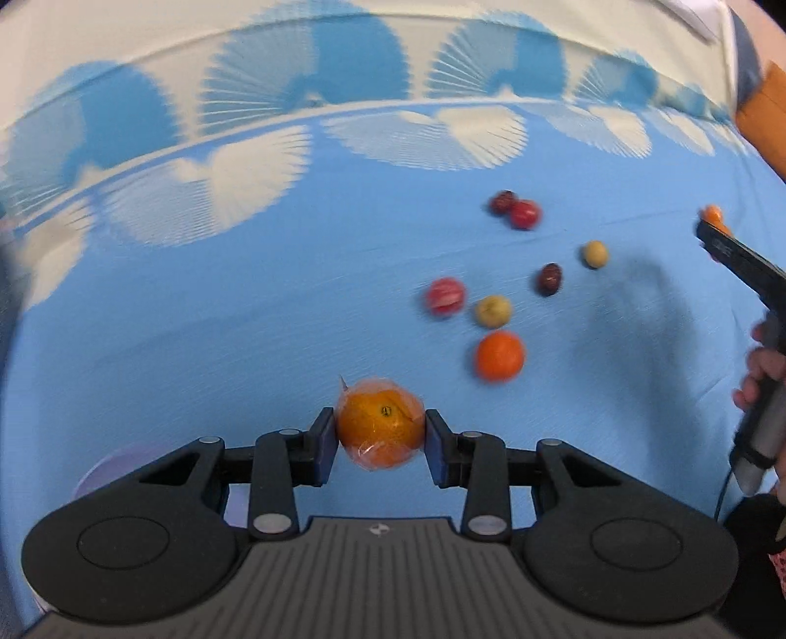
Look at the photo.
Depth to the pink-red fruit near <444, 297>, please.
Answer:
The depth is 277 mm.
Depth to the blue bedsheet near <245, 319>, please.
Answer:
The depth is 292 mm.
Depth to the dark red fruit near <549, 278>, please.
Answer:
The depth is 288 mm.
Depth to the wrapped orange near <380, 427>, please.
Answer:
The depth is 121 mm.
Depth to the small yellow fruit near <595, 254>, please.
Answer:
The depth is 307 mm.
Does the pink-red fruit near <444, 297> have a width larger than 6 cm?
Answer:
No
